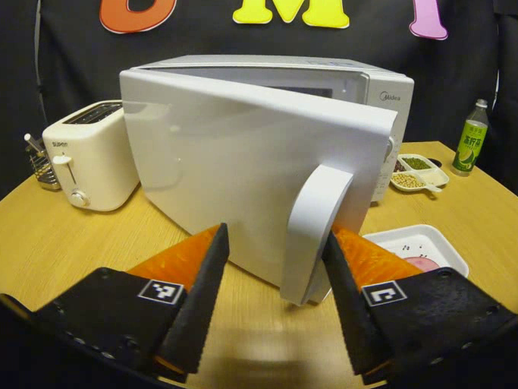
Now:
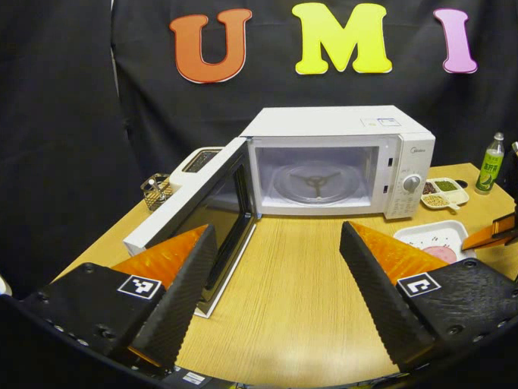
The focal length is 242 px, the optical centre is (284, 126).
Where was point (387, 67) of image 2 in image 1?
[344, 22]
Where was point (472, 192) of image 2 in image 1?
[449, 173]
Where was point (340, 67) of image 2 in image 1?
[287, 17]
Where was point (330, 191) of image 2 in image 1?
hidden
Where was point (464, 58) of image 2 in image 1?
[433, 24]
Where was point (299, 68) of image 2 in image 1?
[238, 16]
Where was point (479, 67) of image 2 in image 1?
[450, 35]
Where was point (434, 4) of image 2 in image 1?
out of view
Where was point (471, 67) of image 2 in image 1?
[441, 33]
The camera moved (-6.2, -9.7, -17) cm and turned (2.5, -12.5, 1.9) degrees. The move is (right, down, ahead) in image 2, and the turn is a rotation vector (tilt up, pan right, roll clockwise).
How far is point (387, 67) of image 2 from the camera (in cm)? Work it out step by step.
Match in image 1: (344, 22)
Lens distortion: too large to triangulate
Estimated depth ≈ 81.9 cm
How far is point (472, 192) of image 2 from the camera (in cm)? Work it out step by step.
Match in image 1: (449, 173)
Lens distortion: too large to triangulate
Estimated depth ≈ 56.2 cm
